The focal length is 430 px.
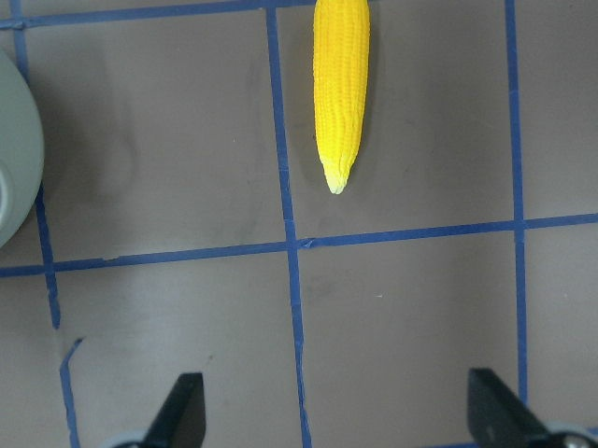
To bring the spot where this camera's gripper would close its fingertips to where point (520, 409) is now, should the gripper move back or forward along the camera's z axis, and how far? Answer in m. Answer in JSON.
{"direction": "back", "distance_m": 0.043}

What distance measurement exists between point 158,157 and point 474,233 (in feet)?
1.079

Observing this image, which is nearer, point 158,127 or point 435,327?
point 158,127

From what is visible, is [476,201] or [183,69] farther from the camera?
[476,201]

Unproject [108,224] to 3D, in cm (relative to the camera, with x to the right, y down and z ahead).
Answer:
(-19.1, -0.1, 43.2)

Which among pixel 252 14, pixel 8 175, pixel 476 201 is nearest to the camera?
pixel 8 175

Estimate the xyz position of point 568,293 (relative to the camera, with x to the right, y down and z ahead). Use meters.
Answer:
(0.285, 0.073, 0.460)

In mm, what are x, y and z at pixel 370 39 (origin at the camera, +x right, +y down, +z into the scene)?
(68, -181, 423)

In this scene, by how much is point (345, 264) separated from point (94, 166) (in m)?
0.267

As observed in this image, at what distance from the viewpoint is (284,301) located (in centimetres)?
44.9

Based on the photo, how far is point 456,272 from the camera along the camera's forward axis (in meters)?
0.452

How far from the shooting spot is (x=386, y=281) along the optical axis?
45.1cm

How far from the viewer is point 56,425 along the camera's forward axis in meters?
0.453

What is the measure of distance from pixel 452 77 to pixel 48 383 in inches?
20.34

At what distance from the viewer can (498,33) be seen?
0.426 m

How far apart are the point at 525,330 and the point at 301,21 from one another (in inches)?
15.52

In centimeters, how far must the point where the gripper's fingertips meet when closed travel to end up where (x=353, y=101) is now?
28.7

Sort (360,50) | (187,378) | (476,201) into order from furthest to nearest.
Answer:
1. (476,201)
2. (360,50)
3. (187,378)

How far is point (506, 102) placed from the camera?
1.425ft

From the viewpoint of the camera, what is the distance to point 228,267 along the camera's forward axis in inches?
17.40

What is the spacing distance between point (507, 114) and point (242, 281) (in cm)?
31.7

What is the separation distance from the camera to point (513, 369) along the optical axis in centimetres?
46.7

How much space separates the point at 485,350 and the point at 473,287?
71 mm

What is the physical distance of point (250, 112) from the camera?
0.425 m

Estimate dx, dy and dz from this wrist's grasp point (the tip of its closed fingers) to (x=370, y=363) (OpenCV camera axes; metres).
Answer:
(0.062, 0.089, 0.300)

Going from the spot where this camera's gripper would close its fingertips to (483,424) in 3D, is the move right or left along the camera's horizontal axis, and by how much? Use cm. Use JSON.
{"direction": "right", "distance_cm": 4.4}

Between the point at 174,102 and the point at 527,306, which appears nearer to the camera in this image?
the point at 174,102
